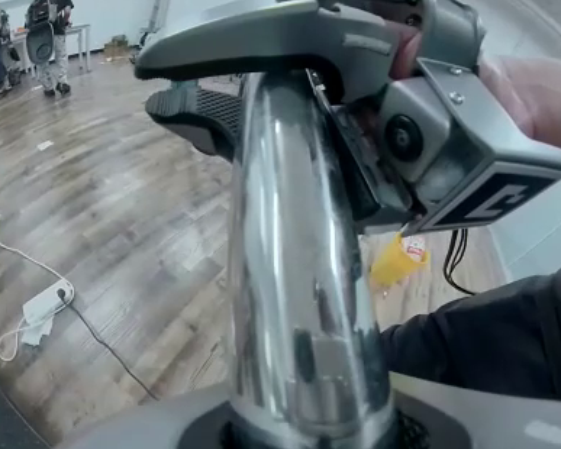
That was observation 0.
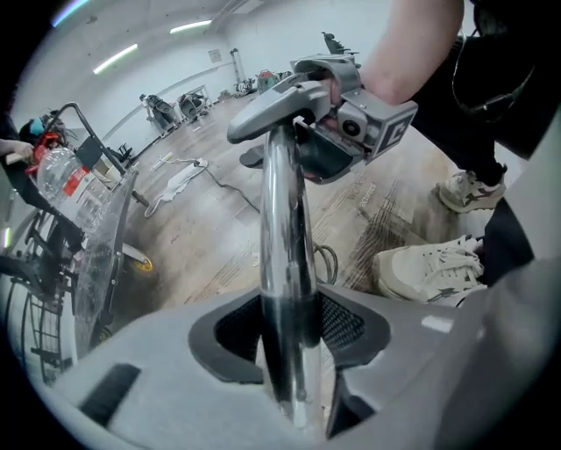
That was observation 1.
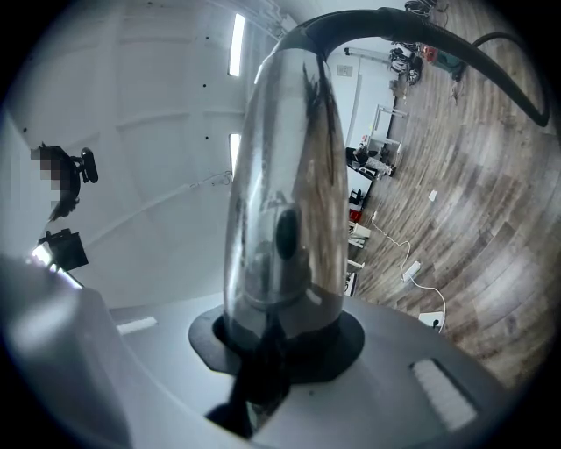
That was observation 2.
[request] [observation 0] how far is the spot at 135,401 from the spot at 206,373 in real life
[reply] 25.5 cm
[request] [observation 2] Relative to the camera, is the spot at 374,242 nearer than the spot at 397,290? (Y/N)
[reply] N
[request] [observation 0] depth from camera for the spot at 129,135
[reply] 150.8 cm
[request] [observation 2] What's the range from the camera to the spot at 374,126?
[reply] 233.9 cm
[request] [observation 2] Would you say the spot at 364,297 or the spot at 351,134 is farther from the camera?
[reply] the spot at 351,134
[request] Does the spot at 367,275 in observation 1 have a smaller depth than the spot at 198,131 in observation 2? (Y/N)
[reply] Y
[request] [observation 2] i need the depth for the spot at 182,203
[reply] 234.8 cm
